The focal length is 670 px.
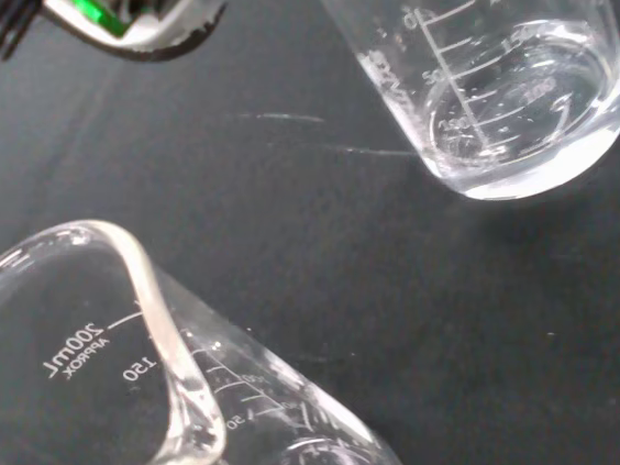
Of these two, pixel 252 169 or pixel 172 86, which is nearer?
pixel 252 169

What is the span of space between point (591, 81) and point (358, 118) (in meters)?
0.098

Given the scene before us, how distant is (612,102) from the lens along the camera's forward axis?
19.0 centimetres

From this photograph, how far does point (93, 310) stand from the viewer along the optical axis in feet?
0.479

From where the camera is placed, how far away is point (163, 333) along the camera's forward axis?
9.6cm

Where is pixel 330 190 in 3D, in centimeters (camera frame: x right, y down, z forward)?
(0.8, -1.6, 25.1)

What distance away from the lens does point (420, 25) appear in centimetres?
16.4

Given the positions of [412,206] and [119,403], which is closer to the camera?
[119,403]

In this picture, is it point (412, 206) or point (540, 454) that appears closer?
point (540, 454)

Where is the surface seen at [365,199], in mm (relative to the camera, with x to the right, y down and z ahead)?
(20, -12, 238)

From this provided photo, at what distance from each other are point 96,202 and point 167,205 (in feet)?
0.189

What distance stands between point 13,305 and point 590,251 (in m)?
0.143

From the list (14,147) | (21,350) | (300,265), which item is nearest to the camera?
(21,350)

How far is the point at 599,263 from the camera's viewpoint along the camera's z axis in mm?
177

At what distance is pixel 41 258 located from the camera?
0.136m

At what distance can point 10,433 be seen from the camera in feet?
0.480

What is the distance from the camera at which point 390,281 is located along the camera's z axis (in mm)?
210

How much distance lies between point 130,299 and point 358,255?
0.324 feet

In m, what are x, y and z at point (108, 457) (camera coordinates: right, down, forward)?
(-0.048, 0.053, 0.159)

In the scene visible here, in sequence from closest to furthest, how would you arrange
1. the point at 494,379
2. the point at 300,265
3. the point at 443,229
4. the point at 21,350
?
the point at 21,350
the point at 494,379
the point at 443,229
the point at 300,265

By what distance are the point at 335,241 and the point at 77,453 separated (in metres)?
0.111

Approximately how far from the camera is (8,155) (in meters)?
0.446

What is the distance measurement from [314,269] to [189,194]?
9.5 cm
